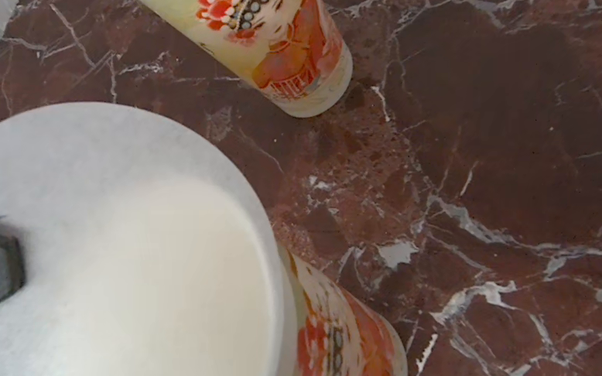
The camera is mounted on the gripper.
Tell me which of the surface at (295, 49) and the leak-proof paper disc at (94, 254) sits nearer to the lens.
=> Between the leak-proof paper disc at (94, 254) and the surface at (295, 49), the nearer to the camera turns out to be the leak-proof paper disc at (94, 254).
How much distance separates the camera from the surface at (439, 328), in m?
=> The surface at (439, 328) lies at roughly 0.285 m from the camera.
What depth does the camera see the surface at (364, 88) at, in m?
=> Along the camera's viewing axis, the surface at (364, 88) is 0.347 m out.
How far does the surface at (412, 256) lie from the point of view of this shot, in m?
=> In camera coordinates, the surface at (412, 256) has a depth of 0.301 m.
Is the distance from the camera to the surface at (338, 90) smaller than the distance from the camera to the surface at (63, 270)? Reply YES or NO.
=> NO
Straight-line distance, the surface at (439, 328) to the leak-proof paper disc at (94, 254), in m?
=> Going straight from the surface at (439, 328) to the leak-proof paper disc at (94, 254) covers 0.193 m.
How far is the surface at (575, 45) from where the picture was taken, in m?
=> In this image, the depth of the surface at (575, 45) is roughly 0.296 m.
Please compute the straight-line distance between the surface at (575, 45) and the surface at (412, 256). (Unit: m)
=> The Euclidean distance from the surface at (575, 45) to the surface at (412, 256) measures 0.137 m.
